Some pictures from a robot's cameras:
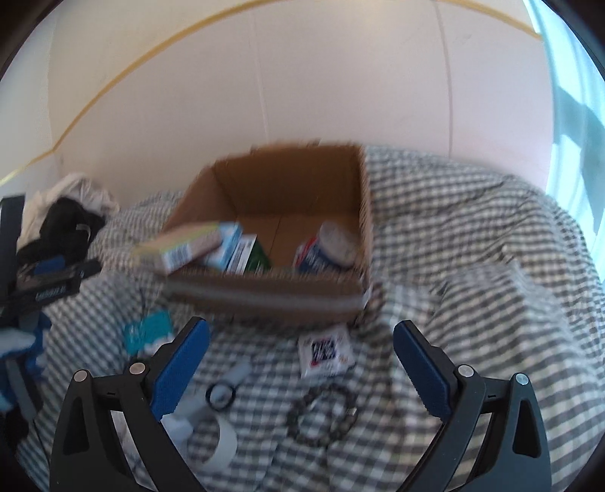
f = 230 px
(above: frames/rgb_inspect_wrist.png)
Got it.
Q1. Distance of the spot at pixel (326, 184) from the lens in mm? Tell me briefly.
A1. Around 381mm.

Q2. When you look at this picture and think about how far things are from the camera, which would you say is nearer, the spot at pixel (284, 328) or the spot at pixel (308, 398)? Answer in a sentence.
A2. The closer one is the spot at pixel (308, 398).

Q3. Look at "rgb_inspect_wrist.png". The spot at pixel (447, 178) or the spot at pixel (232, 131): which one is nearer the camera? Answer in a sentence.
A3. The spot at pixel (447, 178) sits closer.

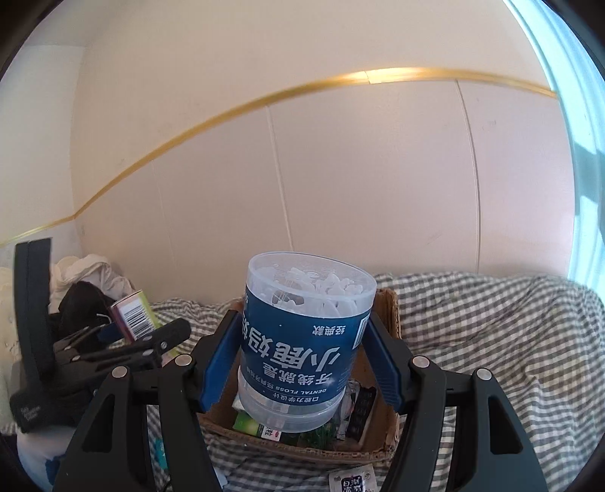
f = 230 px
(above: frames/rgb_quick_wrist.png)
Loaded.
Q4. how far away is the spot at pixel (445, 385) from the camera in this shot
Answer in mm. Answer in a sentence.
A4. That's 60mm.

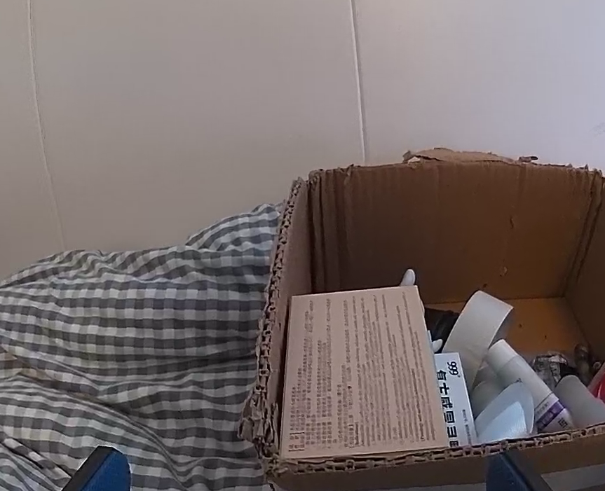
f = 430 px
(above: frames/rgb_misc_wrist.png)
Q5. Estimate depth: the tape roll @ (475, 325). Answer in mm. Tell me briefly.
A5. 275mm from the camera.

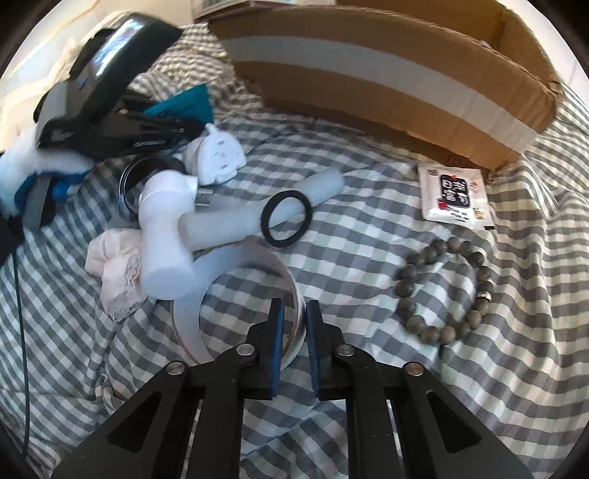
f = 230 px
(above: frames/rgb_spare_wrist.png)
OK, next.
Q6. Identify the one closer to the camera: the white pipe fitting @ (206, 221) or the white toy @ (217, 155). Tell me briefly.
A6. The white pipe fitting, I think.

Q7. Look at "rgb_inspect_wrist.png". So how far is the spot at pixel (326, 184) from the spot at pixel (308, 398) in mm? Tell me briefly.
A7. About 320mm, straight-line.

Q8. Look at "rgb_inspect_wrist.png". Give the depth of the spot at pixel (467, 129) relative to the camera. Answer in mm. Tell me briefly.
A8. Close to 349mm.

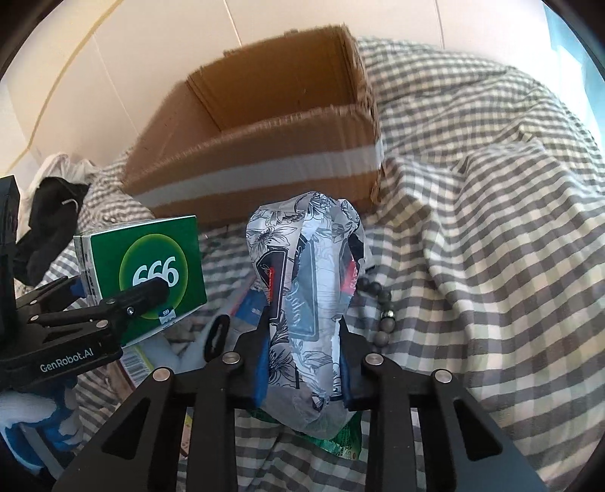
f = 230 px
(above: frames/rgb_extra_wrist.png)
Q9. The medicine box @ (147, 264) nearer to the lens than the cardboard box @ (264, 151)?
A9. Yes

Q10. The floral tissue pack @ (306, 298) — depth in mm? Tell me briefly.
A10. 96mm from the camera.

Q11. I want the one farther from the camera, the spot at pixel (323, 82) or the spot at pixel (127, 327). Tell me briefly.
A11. The spot at pixel (323, 82).

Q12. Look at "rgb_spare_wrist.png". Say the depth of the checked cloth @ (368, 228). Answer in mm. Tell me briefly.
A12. Looks like 153mm.

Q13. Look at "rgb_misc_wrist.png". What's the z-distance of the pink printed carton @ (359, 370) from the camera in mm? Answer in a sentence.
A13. It's 195mm away.

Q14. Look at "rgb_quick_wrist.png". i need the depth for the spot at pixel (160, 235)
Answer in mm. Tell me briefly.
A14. Close to 616mm.

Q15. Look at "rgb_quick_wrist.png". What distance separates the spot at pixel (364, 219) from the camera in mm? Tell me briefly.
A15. Looks like 435mm.

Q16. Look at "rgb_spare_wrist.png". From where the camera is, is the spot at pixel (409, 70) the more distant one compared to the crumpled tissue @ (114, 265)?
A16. No

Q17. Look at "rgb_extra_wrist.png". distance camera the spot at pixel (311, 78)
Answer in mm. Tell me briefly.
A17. Somewhere near 282mm.

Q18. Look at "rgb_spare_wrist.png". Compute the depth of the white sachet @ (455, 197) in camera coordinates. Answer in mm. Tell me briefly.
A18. About 143mm from the camera.

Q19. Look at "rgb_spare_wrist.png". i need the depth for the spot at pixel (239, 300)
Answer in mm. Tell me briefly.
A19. 146mm or so.

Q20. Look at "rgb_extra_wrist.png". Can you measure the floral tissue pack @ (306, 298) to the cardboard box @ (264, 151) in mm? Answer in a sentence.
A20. They're about 118mm apart.

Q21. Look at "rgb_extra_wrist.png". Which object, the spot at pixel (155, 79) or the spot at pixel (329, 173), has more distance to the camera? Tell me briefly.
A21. Farther: the spot at pixel (155, 79)

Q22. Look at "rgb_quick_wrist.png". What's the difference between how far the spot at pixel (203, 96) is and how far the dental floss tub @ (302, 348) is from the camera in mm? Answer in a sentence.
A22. Depth difference is 359mm.

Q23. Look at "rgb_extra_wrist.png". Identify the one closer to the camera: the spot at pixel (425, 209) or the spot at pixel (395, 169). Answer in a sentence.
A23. That would be the spot at pixel (425, 209).

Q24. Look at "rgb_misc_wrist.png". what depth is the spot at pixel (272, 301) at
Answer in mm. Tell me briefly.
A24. Looks like 217mm.

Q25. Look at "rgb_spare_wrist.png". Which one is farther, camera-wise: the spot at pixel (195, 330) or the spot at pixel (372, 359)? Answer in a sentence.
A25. The farther one is the spot at pixel (195, 330).

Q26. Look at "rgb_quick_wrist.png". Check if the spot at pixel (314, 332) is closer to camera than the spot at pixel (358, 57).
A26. Yes

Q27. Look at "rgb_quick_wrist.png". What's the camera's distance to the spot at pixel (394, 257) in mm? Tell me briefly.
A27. Depth: 439mm.

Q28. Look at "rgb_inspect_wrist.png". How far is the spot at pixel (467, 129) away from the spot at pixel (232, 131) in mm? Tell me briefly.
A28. Around 529mm, point to point.

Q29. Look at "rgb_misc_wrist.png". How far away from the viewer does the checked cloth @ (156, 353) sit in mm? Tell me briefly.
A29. Roughly 365mm from the viewpoint.

